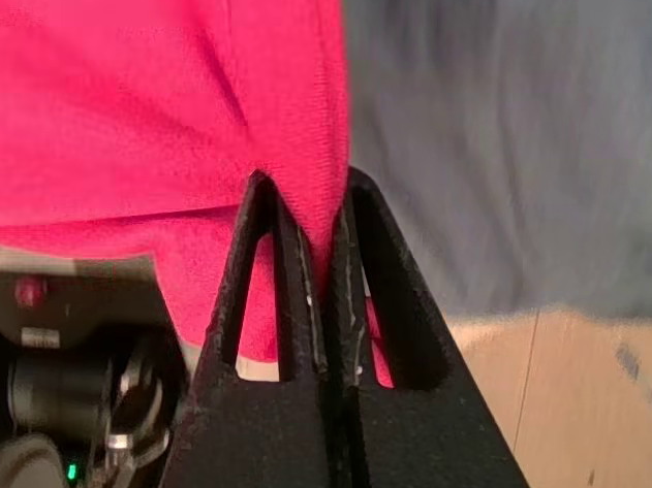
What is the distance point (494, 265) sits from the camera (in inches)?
8.73

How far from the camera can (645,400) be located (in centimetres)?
70.9

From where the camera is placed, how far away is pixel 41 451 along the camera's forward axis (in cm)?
49.3

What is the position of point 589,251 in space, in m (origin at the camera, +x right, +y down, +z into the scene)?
(0.076, 0.001, 0.207)

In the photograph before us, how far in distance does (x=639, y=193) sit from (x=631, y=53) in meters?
0.038

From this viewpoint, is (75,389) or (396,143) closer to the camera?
(396,143)

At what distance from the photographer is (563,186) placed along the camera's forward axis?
0.637 feet

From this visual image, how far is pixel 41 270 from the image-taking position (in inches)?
24.65

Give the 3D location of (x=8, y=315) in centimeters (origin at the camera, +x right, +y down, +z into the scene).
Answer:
(-32.2, 7.2, 65.0)

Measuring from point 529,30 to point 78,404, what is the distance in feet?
2.190

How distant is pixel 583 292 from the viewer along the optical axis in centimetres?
22.1

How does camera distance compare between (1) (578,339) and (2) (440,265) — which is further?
(1) (578,339)

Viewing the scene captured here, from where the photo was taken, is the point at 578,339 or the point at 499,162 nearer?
the point at 499,162

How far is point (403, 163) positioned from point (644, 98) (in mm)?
65

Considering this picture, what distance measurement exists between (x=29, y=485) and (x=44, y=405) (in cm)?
25.1

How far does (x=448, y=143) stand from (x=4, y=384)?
684mm

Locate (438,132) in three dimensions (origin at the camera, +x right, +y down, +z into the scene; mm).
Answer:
(31, -32, 194)

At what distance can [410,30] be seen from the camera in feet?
0.594

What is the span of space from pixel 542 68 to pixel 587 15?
0.63 inches

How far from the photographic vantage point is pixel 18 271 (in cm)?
62.6

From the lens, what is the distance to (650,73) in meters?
0.182
